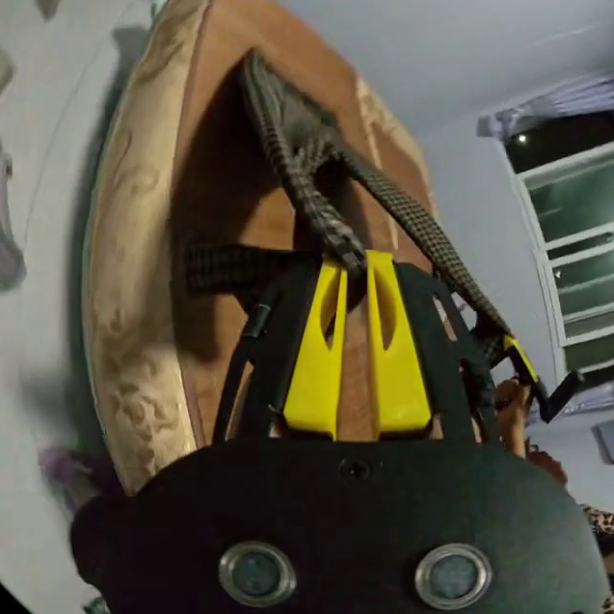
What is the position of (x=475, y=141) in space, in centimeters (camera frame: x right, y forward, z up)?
(184.1, 223.3, 180.8)

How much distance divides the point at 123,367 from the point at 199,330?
0.485ft

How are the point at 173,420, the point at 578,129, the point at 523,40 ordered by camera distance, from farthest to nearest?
the point at 578,129 > the point at 523,40 > the point at 173,420

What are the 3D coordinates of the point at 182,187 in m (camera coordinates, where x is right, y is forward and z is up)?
(-0.251, 0.472, 0.218)

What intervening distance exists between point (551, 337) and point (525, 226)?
1194mm

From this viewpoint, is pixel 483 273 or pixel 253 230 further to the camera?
pixel 483 273

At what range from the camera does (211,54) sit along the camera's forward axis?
1.674 ft

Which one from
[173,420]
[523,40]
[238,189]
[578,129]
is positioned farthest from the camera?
[578,129]

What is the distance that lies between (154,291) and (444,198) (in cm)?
293.7

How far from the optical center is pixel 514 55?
1223 mm

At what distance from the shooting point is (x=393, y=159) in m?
1.374

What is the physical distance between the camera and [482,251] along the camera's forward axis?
2342 millimetres

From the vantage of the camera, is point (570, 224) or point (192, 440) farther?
point (570, 224)

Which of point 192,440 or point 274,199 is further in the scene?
point 274,199

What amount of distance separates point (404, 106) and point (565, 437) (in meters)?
3.729

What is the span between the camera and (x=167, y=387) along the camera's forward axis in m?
0.421

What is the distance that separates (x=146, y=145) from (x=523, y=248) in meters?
3.014

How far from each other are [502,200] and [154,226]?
3.016m

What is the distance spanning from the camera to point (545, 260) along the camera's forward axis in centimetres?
200.3

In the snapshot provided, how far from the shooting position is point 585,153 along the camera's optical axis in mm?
1477

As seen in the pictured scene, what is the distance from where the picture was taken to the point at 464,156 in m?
2.335

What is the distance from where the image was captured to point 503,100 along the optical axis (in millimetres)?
1853

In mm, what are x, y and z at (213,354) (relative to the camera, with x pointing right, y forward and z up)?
(-172, 491, -89)
